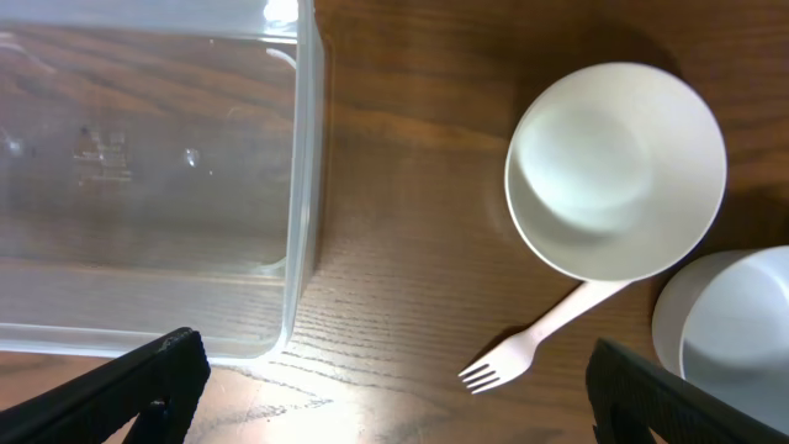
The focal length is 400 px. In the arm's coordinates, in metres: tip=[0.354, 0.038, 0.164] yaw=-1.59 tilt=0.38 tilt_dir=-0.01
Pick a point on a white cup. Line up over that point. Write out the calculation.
White cup: pixel (614, 173)
Going straight down, the gripper lands at: (393, 259)
Gap right in the picture ≈ 0.145 m
Gap up in the picture ≈ 0.059 m
Picture right, in the arm's axes = (cos(yaw), sin(yaw)) = (cos(-1.59), sin(-1.59)) = (-0.019, -1.000)
Picture up, in the arm's axes = (-sin(yaw), cos(yaw)) = (1.000, -0.019)
Move = gap right × picture right + gap up × picture up = 0.145 × (-0.019, -1.000) + 0.059 × (1.000, -0.019) = (0.056, -0.146) m
New position = tip + move = (0.354, 0.038) + (0.056, -0.146) = (0.410, -0.108) m
Length of the move = √(0.056² + (-0.146)²) = 0.156 m
Lined up before moving (within 0.02 m)? 0.156 ≥ 0.02, so no
